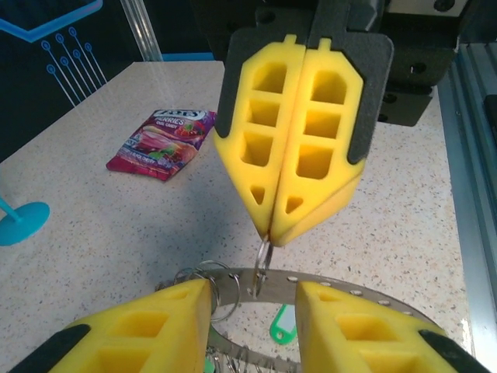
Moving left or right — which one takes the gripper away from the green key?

Left

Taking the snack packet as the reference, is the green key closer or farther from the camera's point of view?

Closer

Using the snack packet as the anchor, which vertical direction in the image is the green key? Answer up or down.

Down

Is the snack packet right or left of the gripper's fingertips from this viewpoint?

Left

